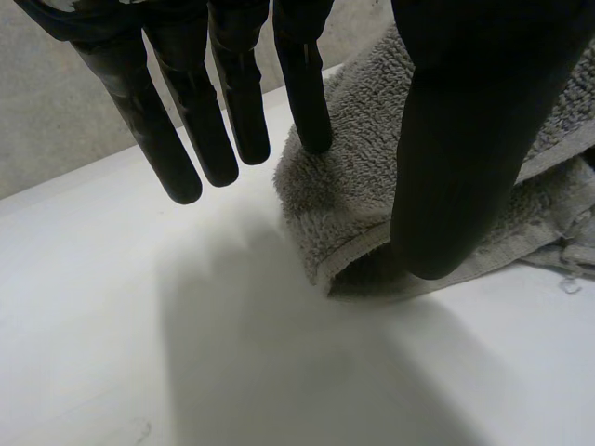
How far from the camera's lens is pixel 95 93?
21.90 inches

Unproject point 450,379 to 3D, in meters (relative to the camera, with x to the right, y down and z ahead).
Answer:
(0.073, 0.074, 0.175)

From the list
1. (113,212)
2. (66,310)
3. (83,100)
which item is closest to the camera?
(66,310)

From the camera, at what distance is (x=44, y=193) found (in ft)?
1.698

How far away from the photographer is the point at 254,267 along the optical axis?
0.276 metres

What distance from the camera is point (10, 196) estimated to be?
0.556m

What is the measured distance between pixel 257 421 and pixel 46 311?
21.4 centimetres

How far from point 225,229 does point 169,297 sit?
0.079 metres

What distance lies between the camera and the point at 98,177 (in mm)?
509

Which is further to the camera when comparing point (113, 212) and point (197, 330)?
point (113, 212)

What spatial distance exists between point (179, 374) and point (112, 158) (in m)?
0.462

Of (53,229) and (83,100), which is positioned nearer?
(53,229)

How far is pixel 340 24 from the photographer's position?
0.646 m

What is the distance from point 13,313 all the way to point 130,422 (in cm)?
17.8

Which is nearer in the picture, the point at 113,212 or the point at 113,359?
the point at 113,359

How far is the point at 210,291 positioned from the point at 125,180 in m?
0.280

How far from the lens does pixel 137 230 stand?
35.5cm

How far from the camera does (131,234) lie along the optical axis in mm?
351

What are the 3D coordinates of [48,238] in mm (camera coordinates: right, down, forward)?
(-266, 13, 386)

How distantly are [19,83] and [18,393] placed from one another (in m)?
0.477

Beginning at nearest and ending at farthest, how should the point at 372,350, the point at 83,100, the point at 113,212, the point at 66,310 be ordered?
1. the point at 372,350
2. the point at 66,310
3. the point at 113,212
4. the point at 83,100

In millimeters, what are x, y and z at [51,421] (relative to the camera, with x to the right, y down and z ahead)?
(-145, 115, 213)

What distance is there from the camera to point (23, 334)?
27.7 cm
